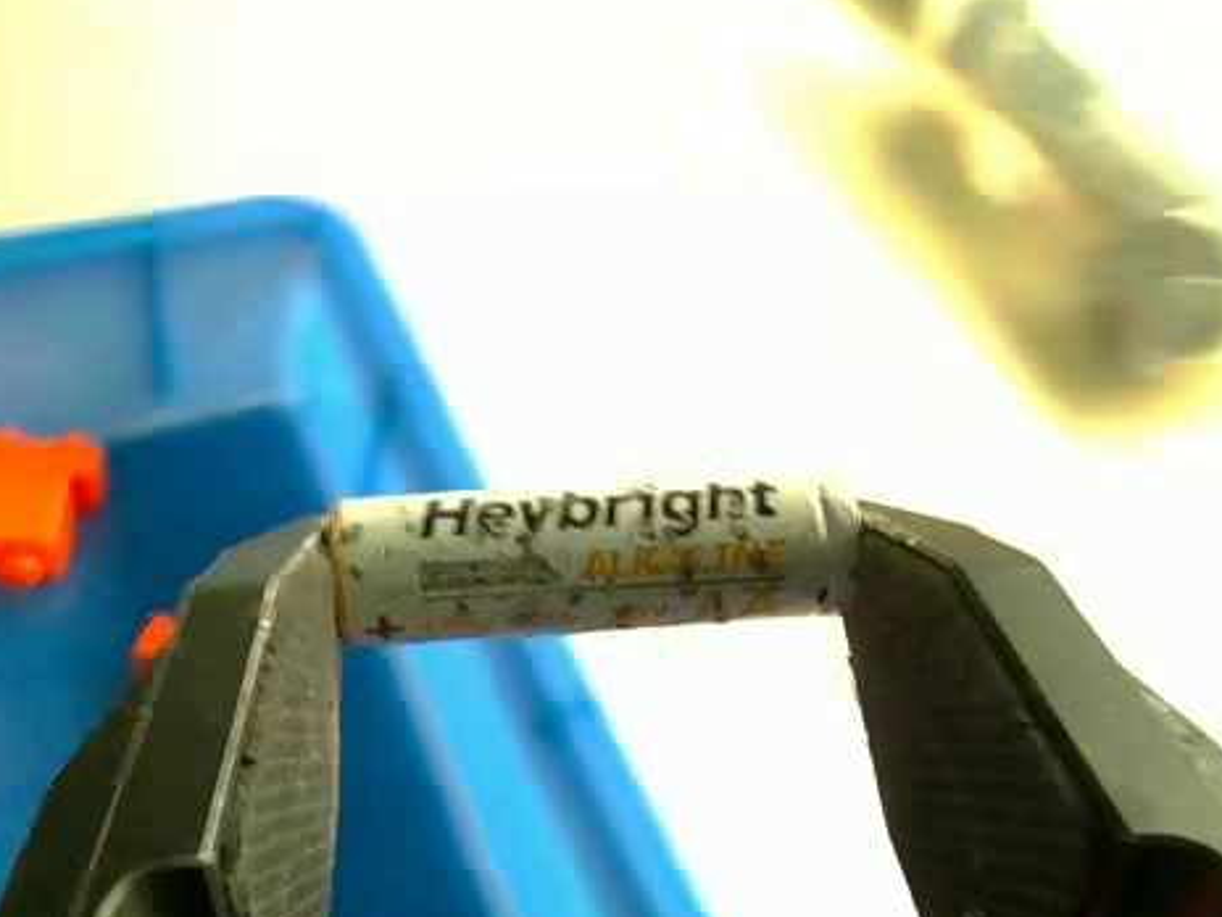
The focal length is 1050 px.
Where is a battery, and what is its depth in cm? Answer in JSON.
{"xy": [475, 562], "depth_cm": 9.5}
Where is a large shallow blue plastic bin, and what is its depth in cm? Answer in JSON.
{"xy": [230, 346], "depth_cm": 25.0}
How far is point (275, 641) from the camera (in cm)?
7.5
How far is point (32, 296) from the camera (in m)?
0.218
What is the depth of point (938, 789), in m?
0.076
